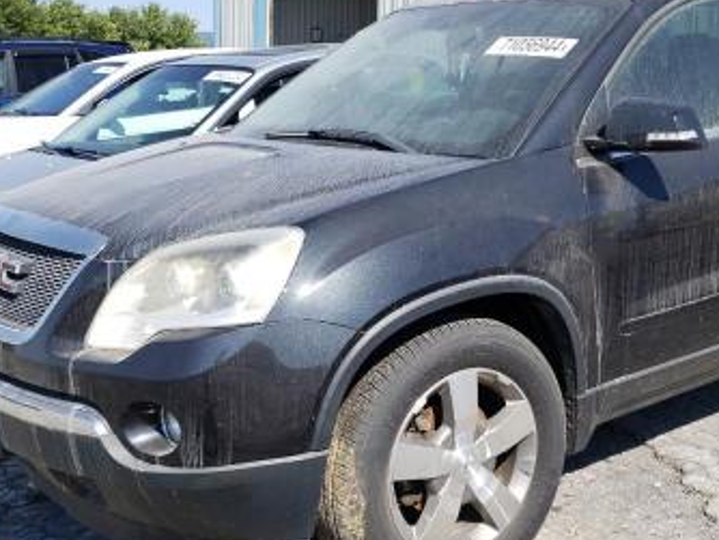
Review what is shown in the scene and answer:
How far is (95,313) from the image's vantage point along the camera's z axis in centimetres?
289

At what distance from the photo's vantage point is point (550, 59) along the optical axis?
3431 mm

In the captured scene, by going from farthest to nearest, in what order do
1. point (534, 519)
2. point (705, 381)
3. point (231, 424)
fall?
point (705, 381) → point (534, 519) → point (231, 424)

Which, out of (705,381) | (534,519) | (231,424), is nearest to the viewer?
(231,424)

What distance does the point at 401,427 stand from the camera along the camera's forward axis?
2838 mm

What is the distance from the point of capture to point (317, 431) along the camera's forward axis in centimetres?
272

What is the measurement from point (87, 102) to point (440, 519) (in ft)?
17.9

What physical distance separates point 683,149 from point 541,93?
465 mm

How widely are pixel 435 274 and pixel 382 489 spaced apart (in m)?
0.57

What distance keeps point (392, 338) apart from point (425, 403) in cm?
20

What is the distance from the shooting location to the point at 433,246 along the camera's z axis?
9.48ft

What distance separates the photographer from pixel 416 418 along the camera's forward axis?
3004 mm

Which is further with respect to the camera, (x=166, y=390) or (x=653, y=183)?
(x=653, y=183)

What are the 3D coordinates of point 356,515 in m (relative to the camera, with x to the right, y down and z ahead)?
(-0.01, 0.62, 2.79)

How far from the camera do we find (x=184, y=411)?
2685 millimetres

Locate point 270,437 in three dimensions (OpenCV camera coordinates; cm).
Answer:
(-21, 41, 269)

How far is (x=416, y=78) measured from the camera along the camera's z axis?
3798 millimetres

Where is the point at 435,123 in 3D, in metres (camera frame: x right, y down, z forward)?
(0.24, -0.46, 3.47)

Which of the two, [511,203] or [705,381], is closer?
[511,203]

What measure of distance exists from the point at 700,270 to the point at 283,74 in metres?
3.34

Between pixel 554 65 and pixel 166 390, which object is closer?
pixel 166 390

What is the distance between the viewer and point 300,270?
274 cm

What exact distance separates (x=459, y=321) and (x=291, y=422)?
57 centimetres
